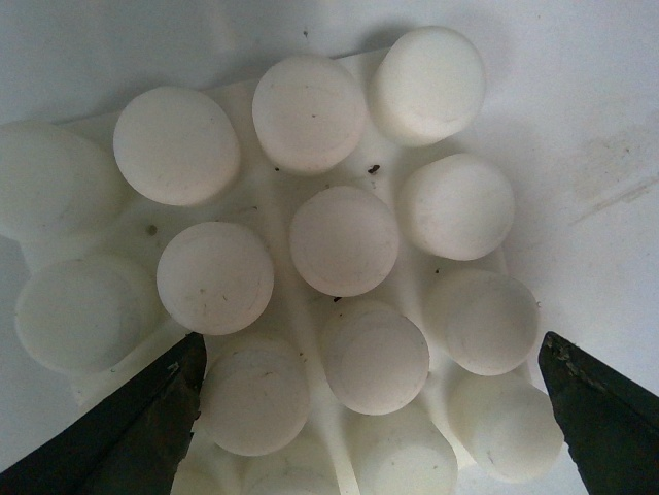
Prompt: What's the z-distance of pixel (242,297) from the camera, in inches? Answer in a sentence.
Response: The camera is separated from pixel (242,297) by 3.5 inches.

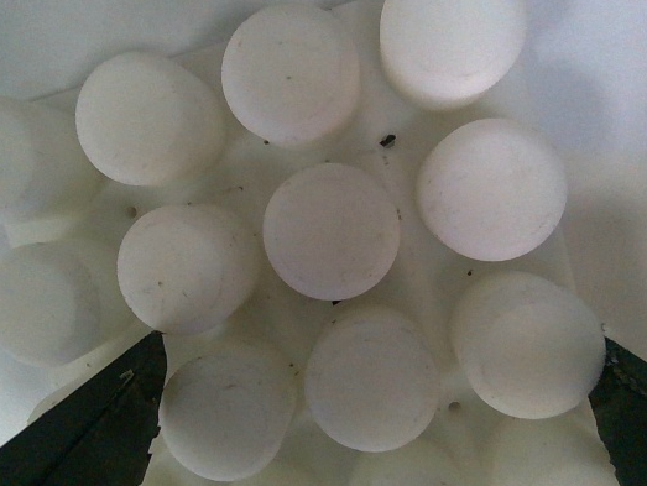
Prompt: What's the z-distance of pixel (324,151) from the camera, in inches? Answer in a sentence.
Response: The camera is separated from pixel (324,151) by 4.1 inches.

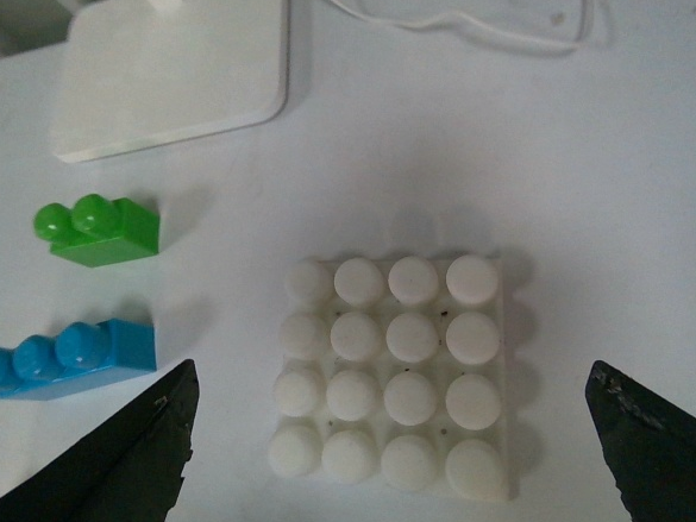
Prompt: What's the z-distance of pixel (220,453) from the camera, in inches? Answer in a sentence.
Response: The camera is separated from pixel (220,453) by 11.2 inches.

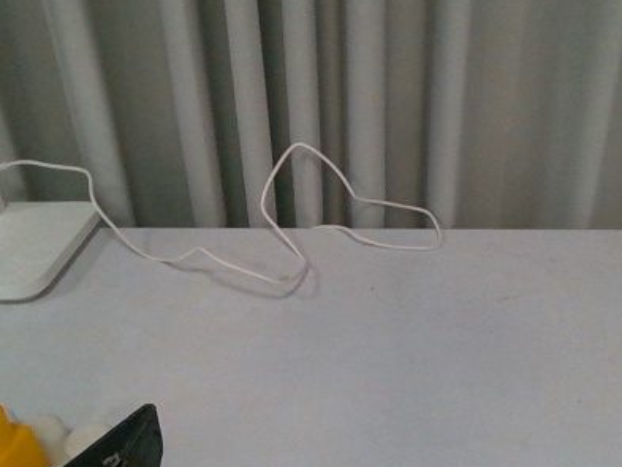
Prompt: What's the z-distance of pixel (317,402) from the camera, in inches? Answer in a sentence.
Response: The camera is separated from pixel (317,402) by 15.4 inches.

